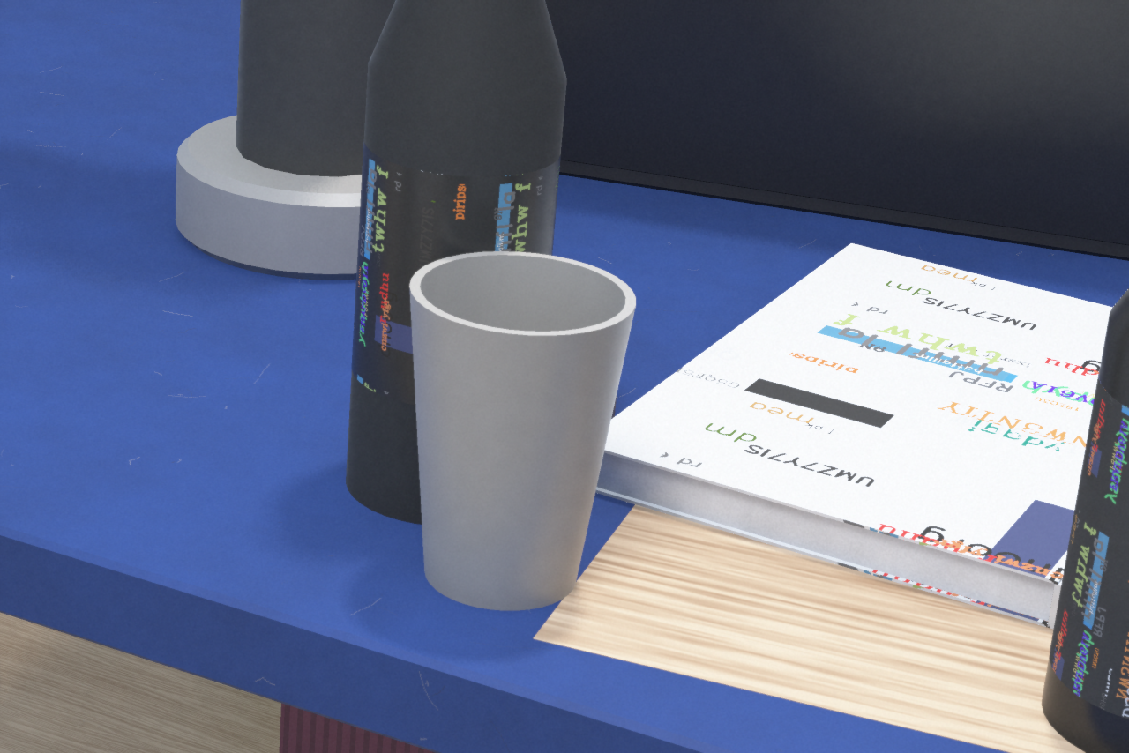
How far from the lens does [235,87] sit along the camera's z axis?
1213 mm

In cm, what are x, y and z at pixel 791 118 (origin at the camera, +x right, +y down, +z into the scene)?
(9.5, -10.8, 109.0)

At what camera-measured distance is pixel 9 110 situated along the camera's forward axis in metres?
1.155

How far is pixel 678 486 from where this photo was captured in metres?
0.831

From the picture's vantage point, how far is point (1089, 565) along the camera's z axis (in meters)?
0.705

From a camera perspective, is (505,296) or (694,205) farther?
(694,205)

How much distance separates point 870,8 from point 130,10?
0.434 metres

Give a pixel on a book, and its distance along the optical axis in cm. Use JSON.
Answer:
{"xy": [884, 428], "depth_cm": 87.1}

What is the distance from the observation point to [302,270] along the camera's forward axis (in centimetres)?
99.1

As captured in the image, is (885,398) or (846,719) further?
(885,398)

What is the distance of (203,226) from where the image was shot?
3.291 feet

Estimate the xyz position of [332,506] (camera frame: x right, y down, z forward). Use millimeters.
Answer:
(-73, 41, 820)

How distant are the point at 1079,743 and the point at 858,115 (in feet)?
1.375

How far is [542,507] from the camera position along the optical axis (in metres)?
0.751

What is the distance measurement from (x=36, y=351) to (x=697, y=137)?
322 millimetres

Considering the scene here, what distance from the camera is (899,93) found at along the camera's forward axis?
1.072 meters

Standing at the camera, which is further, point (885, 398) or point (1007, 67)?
point (1007, 67)

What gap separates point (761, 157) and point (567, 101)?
8.6 cm
